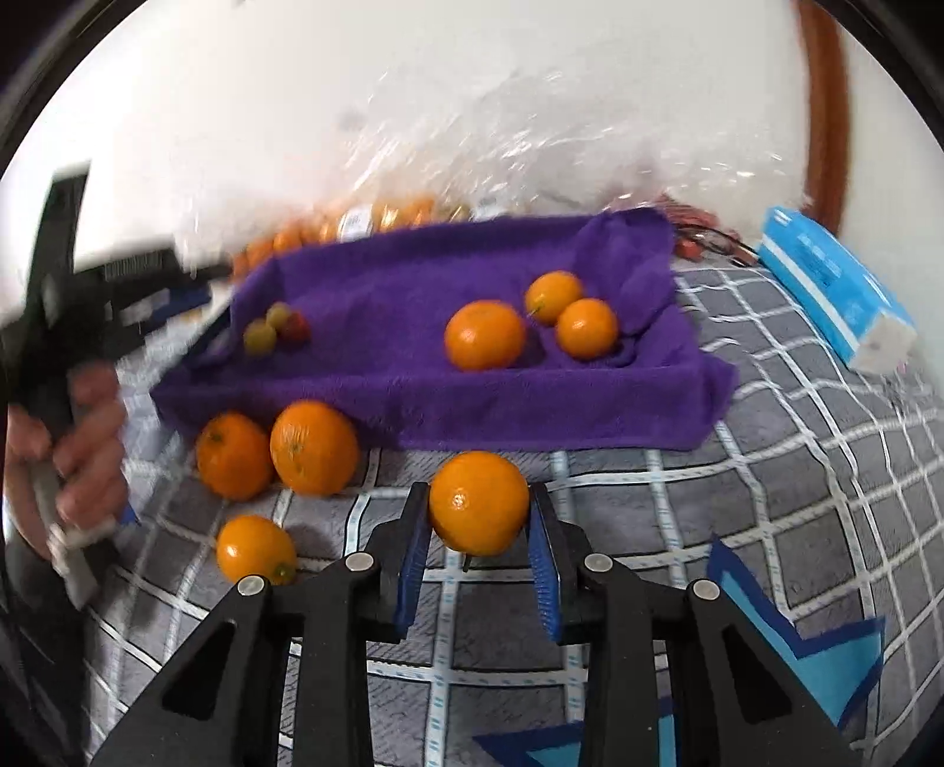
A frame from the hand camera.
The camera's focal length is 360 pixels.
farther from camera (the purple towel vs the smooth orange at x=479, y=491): The purple towel
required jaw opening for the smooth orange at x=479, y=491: 0.03 m
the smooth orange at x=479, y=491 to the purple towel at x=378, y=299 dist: 0.21 m
